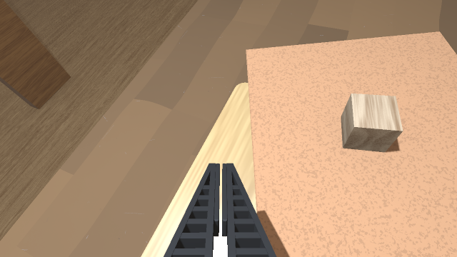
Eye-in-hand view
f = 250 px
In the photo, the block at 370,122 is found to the right of the gripper.
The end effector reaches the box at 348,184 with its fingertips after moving 86 millimetres right, 44 millimetres down and 38 millimetres forward.
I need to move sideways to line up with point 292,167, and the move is 51 millimetres right.
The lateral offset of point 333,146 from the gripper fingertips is 83 millimetres right.
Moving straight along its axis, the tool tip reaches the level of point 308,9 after 265 millimetres.
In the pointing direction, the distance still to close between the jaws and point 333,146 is 65 millimetres.
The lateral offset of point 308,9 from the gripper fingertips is 112 millimetres right.
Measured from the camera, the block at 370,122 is 166 millimetres away.
